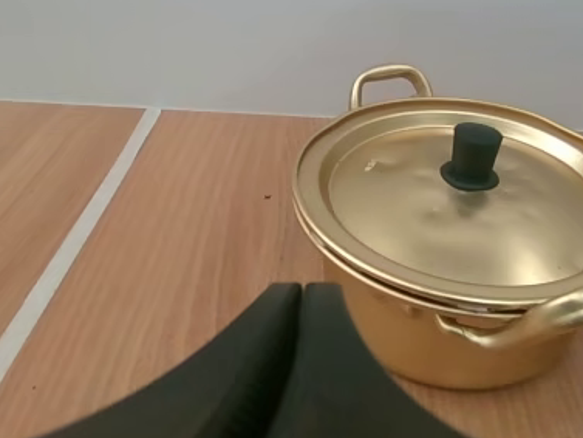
- the surface at (579, 61) depth beyond the surface at (367, 270): 20.3 cm.
- camera-to-surface at (375, 260) distance: 23.9 cm.
- less depth (the surface at (470, 228) vs the surface at (98, 174)): The surface at (470, 228).
- the surface at (579, 61) distance from the surface at (285, 222): 26.6 cm.
- the surface at (387, 186) distance from viewpoint: 27.9 cm.
